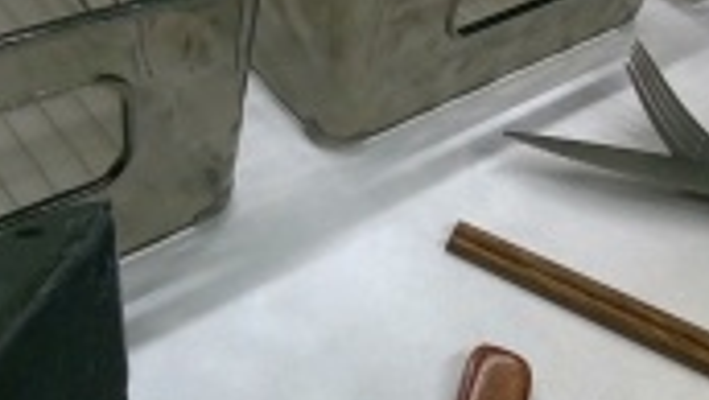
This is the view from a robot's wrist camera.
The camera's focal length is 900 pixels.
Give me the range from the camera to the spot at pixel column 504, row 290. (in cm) 23.6 cm
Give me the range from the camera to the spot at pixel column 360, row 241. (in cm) 23.8 cm
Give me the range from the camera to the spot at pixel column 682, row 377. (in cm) 22.7 cm
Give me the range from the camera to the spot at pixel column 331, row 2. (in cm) 22.5 cm
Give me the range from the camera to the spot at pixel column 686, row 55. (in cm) 32.4 cm
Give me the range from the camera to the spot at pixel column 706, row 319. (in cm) 24.1 cm
